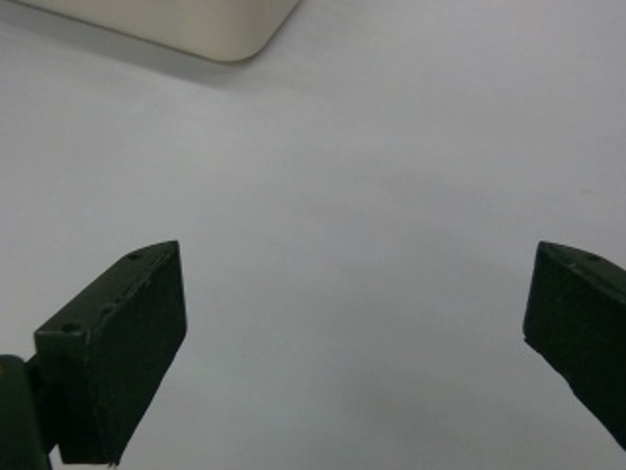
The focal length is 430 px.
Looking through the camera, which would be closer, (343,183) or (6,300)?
(6,300)

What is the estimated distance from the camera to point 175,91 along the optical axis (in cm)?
21.6

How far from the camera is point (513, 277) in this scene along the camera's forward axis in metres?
0.168

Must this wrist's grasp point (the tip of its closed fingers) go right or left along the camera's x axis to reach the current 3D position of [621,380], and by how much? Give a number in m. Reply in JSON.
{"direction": "right", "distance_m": 0.042}

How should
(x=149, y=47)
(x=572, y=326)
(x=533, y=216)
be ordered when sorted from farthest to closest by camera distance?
(x=149, y=47) > (x=533, y=216) > (x=572, y=326)

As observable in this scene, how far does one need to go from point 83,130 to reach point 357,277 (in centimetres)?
14.5

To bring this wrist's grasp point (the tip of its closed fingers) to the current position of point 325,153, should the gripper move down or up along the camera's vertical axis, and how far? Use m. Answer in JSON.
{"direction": "up", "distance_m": 0.044}

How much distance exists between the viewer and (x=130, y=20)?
0.712 ft

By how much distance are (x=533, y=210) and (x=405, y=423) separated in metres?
0.111

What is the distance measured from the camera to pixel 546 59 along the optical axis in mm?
247

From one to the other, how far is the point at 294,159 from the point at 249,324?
3.17 inches

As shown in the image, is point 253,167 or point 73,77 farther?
point 73,77

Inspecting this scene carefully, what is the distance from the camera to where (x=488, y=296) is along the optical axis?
0.163 metres

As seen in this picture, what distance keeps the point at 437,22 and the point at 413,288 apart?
18.6 cm

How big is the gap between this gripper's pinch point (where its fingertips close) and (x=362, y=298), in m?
0.052

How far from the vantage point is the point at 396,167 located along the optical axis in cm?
19.6

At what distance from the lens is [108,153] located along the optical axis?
0.192 m

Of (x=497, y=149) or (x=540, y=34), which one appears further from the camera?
(x=540, y=34)

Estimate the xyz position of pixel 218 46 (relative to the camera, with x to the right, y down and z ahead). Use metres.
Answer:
(-0.047, -0.093, 0.209)

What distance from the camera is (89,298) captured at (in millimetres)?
71

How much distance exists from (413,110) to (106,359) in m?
0.192

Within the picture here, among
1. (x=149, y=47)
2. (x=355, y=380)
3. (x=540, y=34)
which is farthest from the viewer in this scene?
(x=540, y=34)

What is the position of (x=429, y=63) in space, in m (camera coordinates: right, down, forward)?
(0.066, -0.097, 0.239)

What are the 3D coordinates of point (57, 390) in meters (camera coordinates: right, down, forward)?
(-0.038, 0.023, 0.063)

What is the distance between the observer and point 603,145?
0.211 m

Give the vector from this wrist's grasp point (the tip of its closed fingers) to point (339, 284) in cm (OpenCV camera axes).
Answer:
(0.0, 1.3, 5.1)

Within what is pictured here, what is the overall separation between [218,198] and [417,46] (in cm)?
15.4
